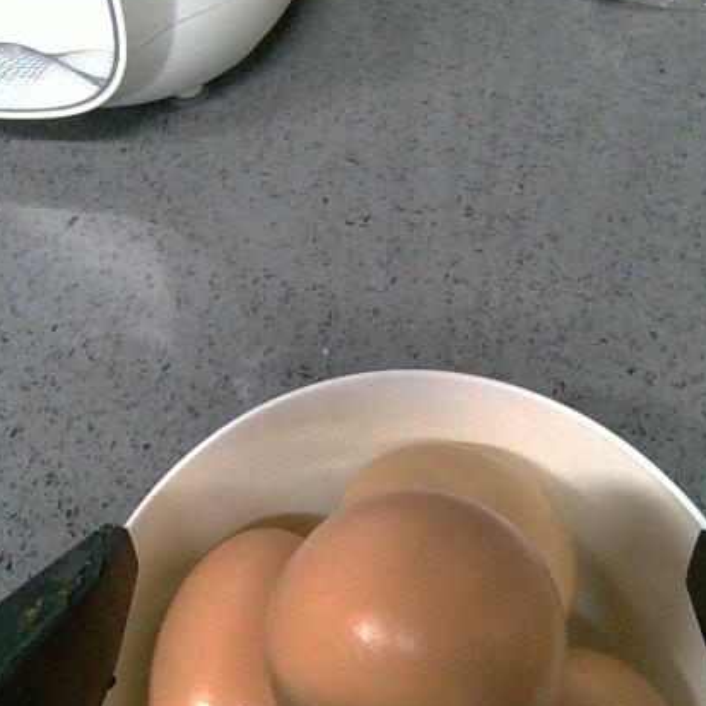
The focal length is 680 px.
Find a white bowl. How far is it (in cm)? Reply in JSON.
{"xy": [289, 455], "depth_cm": 14.6}
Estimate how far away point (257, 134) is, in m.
0.272
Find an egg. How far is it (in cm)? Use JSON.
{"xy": [416, 621], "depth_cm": 8.4}
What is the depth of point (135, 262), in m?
0.240
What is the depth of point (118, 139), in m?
0.280
